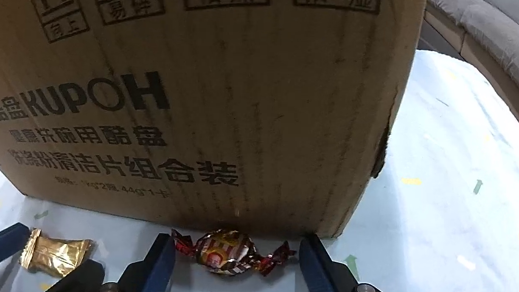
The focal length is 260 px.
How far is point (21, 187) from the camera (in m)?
0.15
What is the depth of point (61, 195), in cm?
13.7
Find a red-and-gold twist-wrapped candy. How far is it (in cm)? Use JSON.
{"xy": [227, 252], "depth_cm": 11.2}
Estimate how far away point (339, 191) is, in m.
0.08
